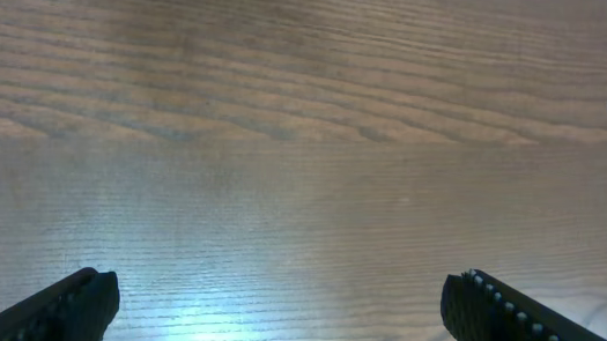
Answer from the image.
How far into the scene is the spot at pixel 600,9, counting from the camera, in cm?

42.1 centimeters or so.

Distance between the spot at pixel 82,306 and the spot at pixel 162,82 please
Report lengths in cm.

The distance is about 21.9 centimeters.

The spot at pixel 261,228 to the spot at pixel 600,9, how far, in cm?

Around 43.7 centimeters, point to point.

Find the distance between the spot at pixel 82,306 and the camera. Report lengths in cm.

Estimated at 8.4 centimeters.

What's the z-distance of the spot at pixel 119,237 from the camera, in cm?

Roughly 27.0 centimeters.

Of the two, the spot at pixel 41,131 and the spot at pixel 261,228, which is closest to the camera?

The spot at pixel 41,131 is the nearer one.

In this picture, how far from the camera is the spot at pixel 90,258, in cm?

Its depth is about 26.5 centimeters.

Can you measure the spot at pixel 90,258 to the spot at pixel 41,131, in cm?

I'd say 9.7 centimeters.

